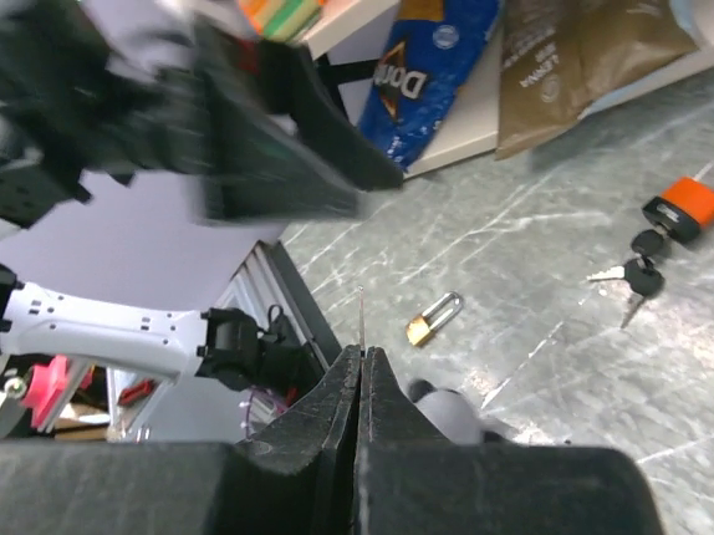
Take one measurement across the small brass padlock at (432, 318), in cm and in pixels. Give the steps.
Real size: about 7.6 cm
Edge pixels: (409, 340), (458, 295)
Size in the image = sqrt((458 - 409)^2 + (340 - 295)^2) = 67 px
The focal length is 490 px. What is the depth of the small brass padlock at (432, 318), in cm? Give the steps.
Depth = focal length * real size / size in the image = 490 * 7.6 / 67 = 55.6 cm
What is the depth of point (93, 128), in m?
0.282
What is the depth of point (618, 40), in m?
0.419
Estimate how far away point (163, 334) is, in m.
0.541
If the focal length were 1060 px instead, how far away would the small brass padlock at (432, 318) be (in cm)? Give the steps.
Depth = focal length * real size / size in the image = 1060 * 7.6 / 67 = 120.2 cm
